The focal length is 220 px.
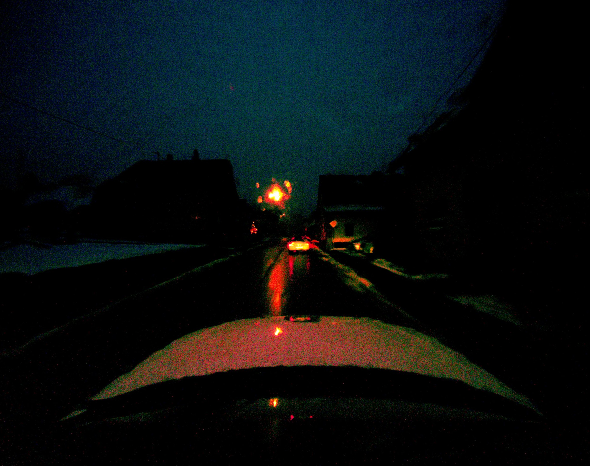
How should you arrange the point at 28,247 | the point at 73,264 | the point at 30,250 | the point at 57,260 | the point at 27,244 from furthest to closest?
the point at 27,244 > the point at 28,247 > the point at 30,250 > the point at 57,260 > the point at 73,264

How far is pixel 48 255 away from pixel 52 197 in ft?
96.6

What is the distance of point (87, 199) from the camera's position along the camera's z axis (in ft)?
88.1

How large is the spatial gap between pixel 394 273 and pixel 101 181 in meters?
31.3

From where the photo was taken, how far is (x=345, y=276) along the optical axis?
7.04m

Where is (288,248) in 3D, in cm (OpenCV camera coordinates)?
(-77, 118, 1623)

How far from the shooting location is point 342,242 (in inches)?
745

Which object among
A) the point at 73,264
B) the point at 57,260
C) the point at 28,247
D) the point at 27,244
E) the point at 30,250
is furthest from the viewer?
the point at 27,244

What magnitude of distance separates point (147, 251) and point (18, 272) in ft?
18.6

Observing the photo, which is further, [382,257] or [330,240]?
[330,240]

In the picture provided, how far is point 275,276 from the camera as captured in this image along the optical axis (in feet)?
24.9

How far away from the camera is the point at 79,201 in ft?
86.2

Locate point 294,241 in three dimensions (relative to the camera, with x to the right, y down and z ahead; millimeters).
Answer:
(-347, 689, 16154)

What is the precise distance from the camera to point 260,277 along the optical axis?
7622 mm

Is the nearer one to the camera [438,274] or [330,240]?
[438,274]

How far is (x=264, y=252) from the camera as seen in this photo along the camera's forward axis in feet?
57.7

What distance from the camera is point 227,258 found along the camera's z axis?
13.2 m

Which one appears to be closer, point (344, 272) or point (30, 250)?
point (344, 272)

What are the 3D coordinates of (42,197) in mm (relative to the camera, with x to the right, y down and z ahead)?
(-32388, -4284, 27880)

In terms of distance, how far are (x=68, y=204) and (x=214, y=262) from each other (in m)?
27.6

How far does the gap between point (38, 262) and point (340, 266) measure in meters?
9.37

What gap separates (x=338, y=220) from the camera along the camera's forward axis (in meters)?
19.1

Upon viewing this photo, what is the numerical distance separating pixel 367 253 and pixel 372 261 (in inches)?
155
